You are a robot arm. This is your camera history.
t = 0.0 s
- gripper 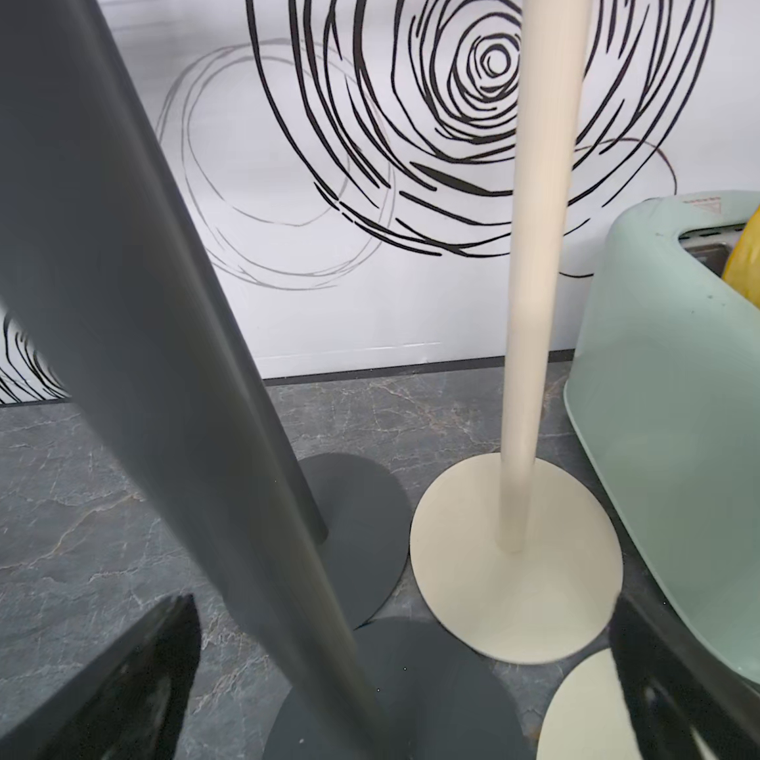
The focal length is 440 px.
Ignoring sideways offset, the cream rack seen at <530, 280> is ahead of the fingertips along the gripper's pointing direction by ten centimetres.
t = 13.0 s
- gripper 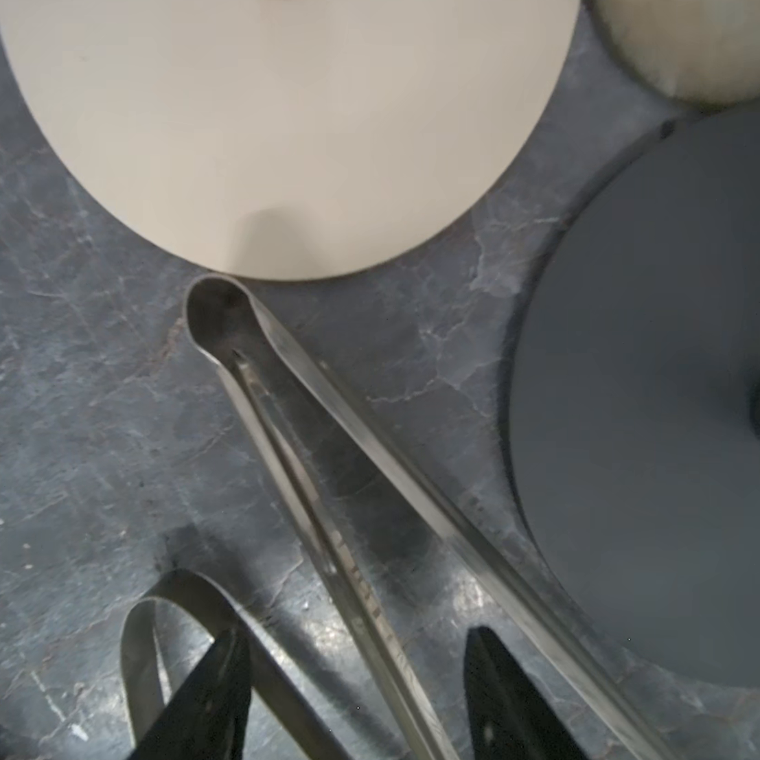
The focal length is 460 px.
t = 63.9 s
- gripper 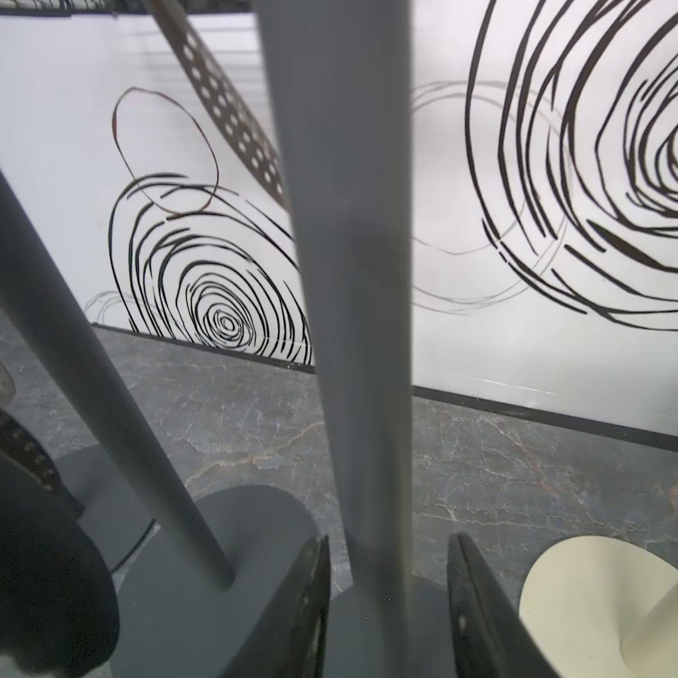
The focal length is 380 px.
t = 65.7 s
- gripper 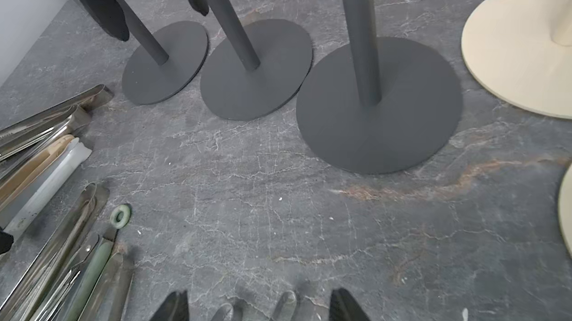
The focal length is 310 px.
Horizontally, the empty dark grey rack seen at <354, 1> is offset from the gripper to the right.
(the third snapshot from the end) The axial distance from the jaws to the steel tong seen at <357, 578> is three centimetres.
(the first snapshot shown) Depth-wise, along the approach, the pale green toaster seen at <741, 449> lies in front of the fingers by nine centimetres.
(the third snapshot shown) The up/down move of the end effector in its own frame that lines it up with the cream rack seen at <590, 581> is seventeen centimetres down.
